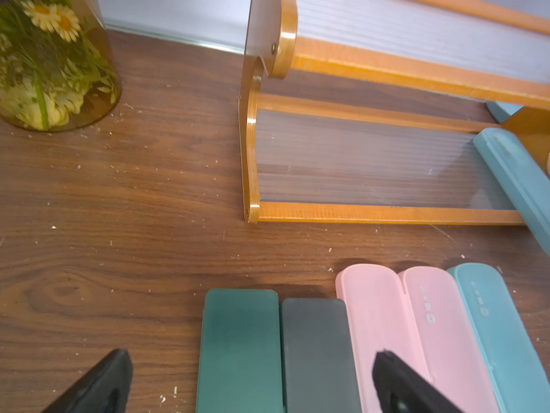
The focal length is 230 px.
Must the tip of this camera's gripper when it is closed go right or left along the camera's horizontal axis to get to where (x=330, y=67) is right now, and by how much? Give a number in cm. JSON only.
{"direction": "right", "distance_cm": 4.4}

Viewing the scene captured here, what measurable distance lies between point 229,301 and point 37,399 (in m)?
0.16

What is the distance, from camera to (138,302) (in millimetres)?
209

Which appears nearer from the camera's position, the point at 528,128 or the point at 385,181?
the point at 385,181

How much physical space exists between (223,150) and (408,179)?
27.8 centimetres

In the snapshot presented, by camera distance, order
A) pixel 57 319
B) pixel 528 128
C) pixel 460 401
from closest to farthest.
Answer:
pixel 57 319 → pixel 460 401 → pixel 528 128

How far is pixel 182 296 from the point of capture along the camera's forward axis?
22.3 centimetres

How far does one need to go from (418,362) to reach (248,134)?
0.29m

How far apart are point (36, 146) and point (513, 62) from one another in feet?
1.65

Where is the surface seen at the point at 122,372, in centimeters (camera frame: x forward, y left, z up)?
(7.6, 5.6, -5.6)

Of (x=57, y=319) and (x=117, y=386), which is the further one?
(x=57, y=319)

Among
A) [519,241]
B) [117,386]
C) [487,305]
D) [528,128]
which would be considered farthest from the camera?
[528,128]

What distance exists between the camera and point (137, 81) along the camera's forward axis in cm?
33.7

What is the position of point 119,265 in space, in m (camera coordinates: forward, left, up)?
(0.220, 0.158, -0.056)

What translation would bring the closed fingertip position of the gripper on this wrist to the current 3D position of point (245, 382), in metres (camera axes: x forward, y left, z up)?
(0.094, 0.019, -0.082)

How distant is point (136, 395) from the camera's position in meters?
0.18

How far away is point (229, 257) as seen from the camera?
0.829ft

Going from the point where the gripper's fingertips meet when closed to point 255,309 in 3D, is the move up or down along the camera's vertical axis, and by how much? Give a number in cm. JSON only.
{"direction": "down", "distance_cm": 3.5}

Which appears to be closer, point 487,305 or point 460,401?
point 460,401

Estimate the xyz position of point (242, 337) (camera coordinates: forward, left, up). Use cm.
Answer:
(20.0, 3.0, -11.1)

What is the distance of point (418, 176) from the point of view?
1.231 feet

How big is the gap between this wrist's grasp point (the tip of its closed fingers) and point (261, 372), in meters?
0.13

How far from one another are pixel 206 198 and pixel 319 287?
0.544ft

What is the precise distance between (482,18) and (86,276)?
477 millimetres

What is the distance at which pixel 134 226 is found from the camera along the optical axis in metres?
0.24

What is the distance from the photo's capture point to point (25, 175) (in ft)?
0.77

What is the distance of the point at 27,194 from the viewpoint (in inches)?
8.96
